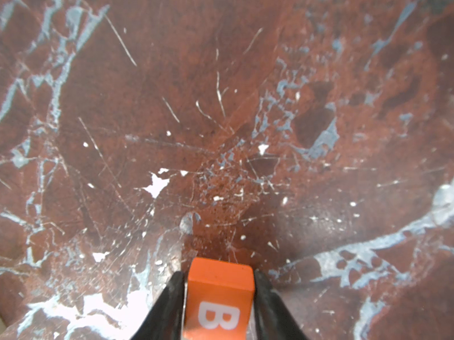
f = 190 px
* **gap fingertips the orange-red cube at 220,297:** 1.3 cm.
